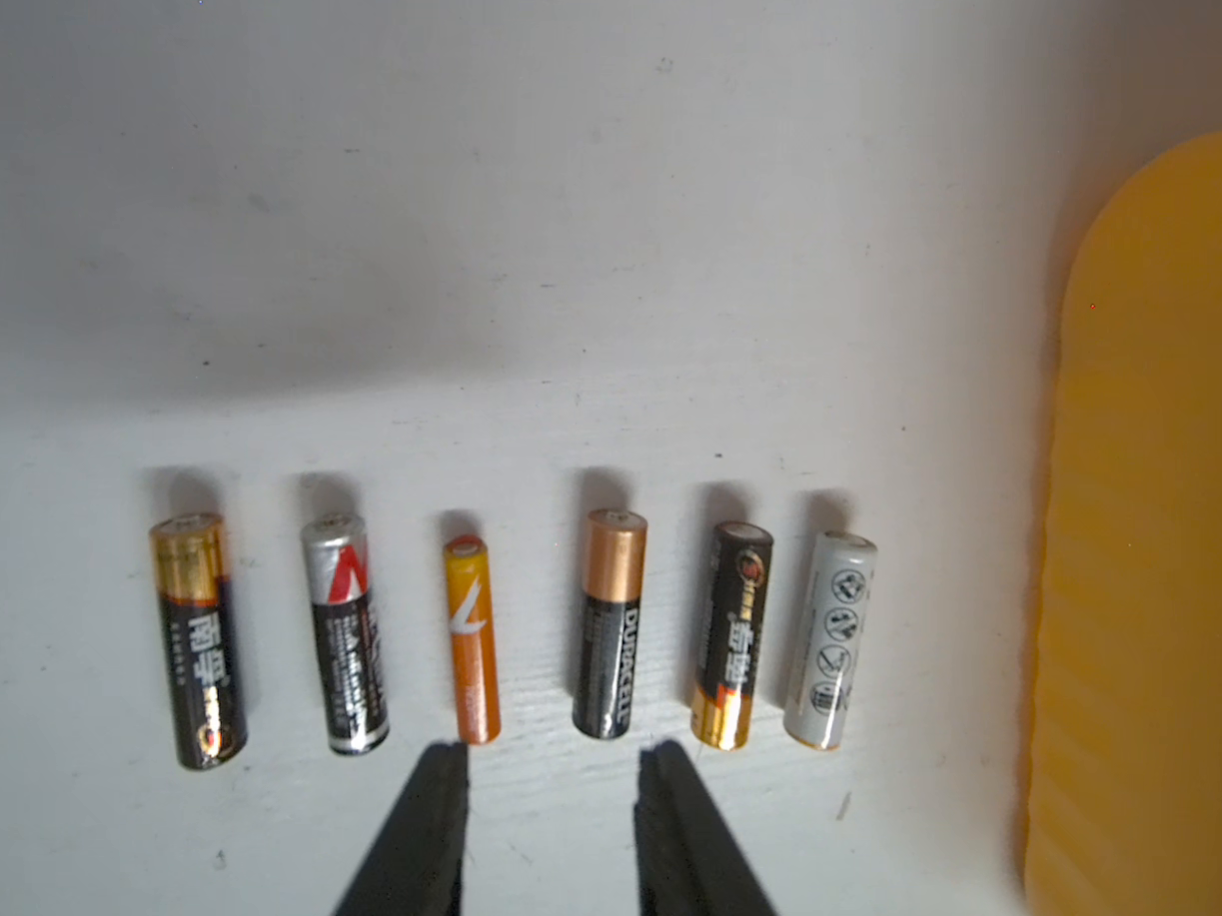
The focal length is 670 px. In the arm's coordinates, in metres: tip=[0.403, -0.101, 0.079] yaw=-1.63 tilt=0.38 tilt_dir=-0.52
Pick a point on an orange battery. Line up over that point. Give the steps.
Orange battery: pixel (471, 602)
Where the gripper would land: (511, 581)
Offset right in the image ≈ -0.010 m
Offset up in the image ≈ -0.001 m
Image right, in the arm's axes = (cos(yaw), sin(yaw)) = (cos(-1.63), sin(-1.63)) = (-0.059, -0.998)
Image up, in the arm's axes = (-sin(yaw), cos(yaw)) = (0.998, -0.059)
Move = offset right · image right + offset up · image up = -0.010 · (-0.059, -0.998) + (-0.001) · (0.998, -0.059) = (0.000, 0.010) m
Target = tip + move = (0.403, -0.101) + (0.000, 0.010) = (0.403, -0.091) m
Length of the move = √(0.000² + 0.010²) = 0.010 m
Lined up before the move (within 0.02 m)? 0.010 < 0.02, so yes
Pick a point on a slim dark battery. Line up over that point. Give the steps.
Slim dark battery: pixel (191, 539)
Where the gripper would land: (511, 581)
Offset right in the image ≈ -0.066 m
Offset up in the image ≈ 0.017 m
Image right, in the arm's axes = (cos(yaw), sin(yaw)) = (cos(-1.63), sin(-1.63)) = (-0.059, -0.998)
Image up, in the arm's axes = (-sin(yaw), cos(yaw)) = (0.998, -0.059)
Move = offset right · image right + offset up · image up = -0.066 · (-0.059, -0.998) + 0.017 · (0.998, -0.059) = (0.021, 0.065) m
Target = tip + move = (0.403, -0.101) + (0.021, 0.065) = (0.424, -0.036) m
Length of the move = √(0.021² + 0.065²) = 0.068 m
Lined up before the move (within 0.02 m)? 0.068 ≥ 0.02, so no
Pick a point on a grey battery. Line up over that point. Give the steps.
Grey battery: pixel (843, 556)
Where the gripper would land: (511, 581)
Offset right in the image ≈ 0.077 m
Offset up in the image ≈ 0.006 m
Image right, in the arm's axes = (cos(yaw), sin(yaw)) = (cos(-1.63), sin(-1.63)) = (-0.059, -0.998)
Image up, in the arm's axes = (-sin(yaw), cos(yaw)) = (0.998, -0.059)
Move = offset right · image right + offset up · image up = 0.077 · (-0.059, -0.998) + 0.006 · (0.998, -0.059) = (0.001, -0.077) m
Target = tip + move = (0.403, -0.101) + (0.001, -0.077) = (0.404, -0.178) m
Length of the move = √(0.001² + (-0.077)²) = 0.077 m
Lined up before the move (within 0.02 m)? 0.077 ≥ 0.02, so no
